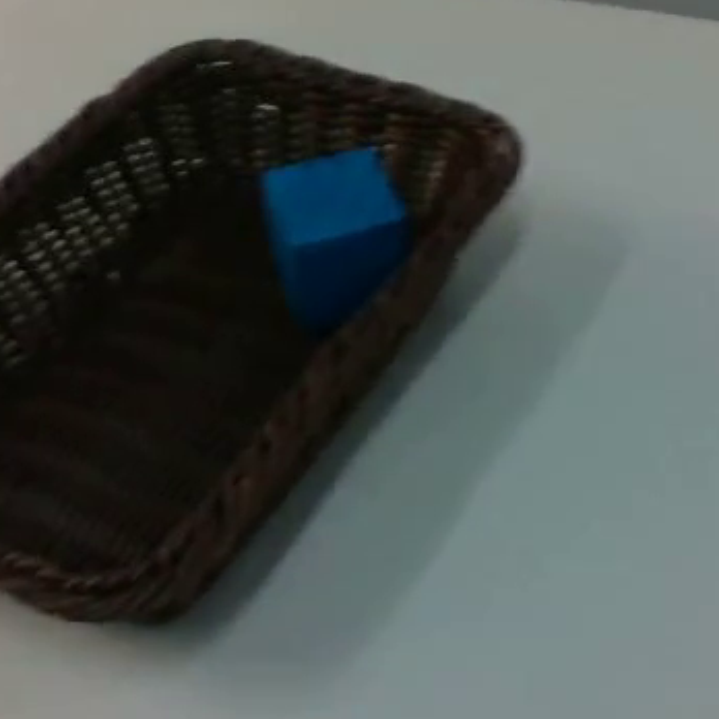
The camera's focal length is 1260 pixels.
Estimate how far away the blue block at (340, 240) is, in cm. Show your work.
Physical size ~ 5.8 cm
Opposite edges: (275, 257), (409, 223)
Size in the image = sqrt((409 - 275)**2 + (257 - 223)**2) = 138 px
Depth = focal length * physical size / size in the image = 1260 * 5.8 / 138 = 53.0 cm
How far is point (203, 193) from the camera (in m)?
0.62
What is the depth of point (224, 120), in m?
0.61
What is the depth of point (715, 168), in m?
0.63
